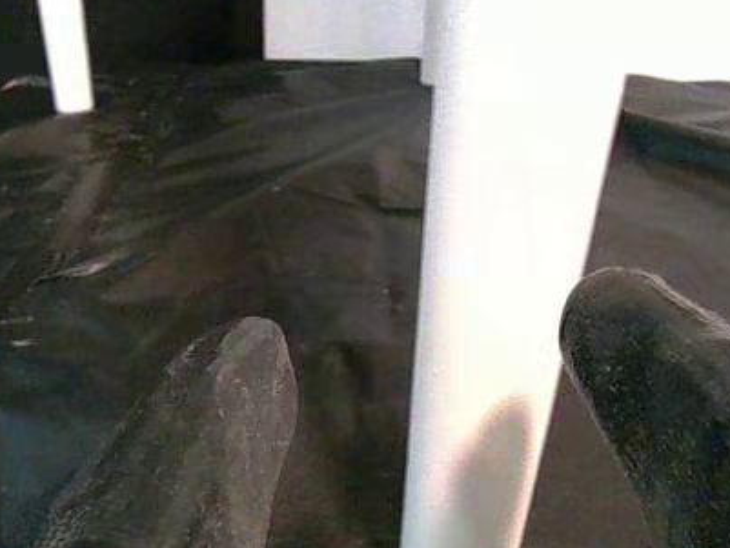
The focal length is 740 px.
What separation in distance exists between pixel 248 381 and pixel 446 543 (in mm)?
105

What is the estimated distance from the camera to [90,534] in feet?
0.198

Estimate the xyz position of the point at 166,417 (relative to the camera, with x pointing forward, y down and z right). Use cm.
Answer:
(7.3, 1.4, -2.0)

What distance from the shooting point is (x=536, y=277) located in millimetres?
144

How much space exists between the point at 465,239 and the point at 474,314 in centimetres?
1.5

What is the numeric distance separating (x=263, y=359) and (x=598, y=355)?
0.141ft

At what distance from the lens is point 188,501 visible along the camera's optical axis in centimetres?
6.5

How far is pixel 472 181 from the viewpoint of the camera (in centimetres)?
14.1

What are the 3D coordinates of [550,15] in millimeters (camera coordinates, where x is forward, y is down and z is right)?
(124, -44, 32)

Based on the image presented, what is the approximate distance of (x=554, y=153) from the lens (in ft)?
0.444

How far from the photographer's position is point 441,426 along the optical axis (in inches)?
6.46

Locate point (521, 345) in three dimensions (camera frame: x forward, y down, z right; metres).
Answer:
(0.149, 0.014, 0.031)

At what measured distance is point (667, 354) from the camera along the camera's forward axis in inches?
3.08

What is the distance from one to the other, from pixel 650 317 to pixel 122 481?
0.060m

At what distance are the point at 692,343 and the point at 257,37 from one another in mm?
803

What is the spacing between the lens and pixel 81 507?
63 mm

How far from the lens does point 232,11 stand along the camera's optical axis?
80.9 cm

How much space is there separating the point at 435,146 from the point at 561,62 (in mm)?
31
